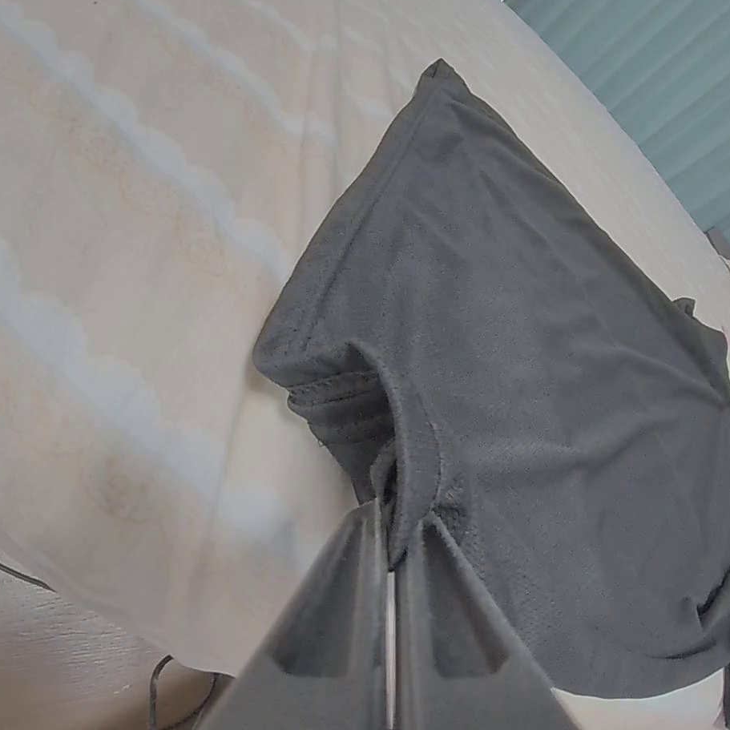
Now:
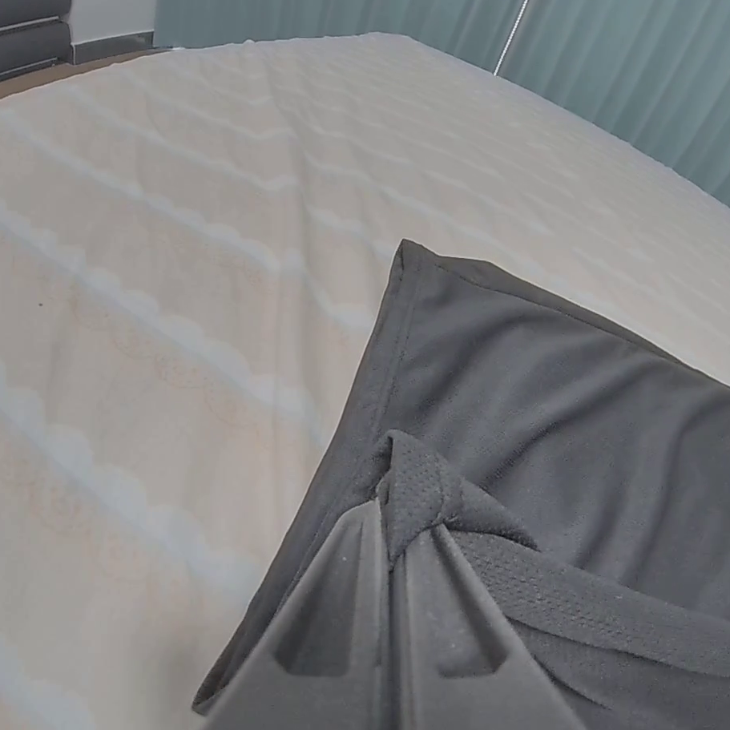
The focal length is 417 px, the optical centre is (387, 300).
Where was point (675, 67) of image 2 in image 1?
[669, 55]
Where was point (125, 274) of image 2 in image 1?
[177, 6]
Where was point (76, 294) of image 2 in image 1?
[130, 5]
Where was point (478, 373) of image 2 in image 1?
[466, 178]
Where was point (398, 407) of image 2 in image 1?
[404, 172]
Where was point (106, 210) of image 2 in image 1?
out of view
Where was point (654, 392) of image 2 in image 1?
[592, 262]
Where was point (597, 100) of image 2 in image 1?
[587, 59]
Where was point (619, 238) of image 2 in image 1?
[581, 159]
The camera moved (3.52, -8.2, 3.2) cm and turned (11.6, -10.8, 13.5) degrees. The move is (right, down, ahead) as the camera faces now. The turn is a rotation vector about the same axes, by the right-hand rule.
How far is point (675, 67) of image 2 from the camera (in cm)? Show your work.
In image 1: (669, 55)
Lens distortion: too large to triangulate
Estimated depth: about 116.3 cm
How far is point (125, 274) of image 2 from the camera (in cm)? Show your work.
In image 1: (177, 6)
Lens distortion: too large to triangulate
Estimated depth: about 20.9 cm
